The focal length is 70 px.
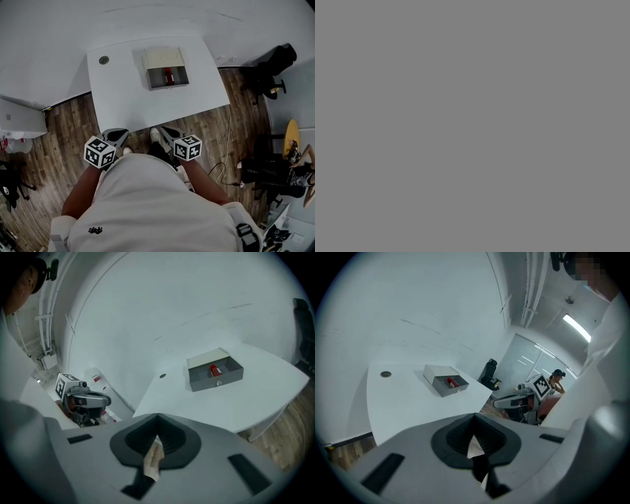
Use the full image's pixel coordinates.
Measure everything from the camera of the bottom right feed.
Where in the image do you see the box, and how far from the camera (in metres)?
(438, 371), 0.467 metres

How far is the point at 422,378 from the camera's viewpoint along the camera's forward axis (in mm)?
427

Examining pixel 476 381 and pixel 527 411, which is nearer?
pixel 527 411

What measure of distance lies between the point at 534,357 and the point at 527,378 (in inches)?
29.80

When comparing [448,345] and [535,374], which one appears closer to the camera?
[448,345]

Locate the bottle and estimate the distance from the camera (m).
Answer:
(450, 381), 0.494 m

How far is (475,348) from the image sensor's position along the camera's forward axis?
114.1 centimetres

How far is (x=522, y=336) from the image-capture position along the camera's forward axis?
2044mm

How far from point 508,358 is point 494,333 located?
3.923 feet

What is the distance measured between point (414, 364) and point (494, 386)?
2.04 meters

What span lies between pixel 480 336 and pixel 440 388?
1037 millimetres

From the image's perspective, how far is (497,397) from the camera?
8.505ft

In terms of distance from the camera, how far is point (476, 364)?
5.186ft

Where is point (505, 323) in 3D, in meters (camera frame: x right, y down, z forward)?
(0.884, -1.459, 1.657)

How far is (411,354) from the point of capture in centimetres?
43.7

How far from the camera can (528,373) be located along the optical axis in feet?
6.91

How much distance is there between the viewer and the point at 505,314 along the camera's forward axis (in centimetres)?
133.1

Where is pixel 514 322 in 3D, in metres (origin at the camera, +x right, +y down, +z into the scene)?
(1.477, -1.988, 2.070)

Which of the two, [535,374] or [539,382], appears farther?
[535,374]
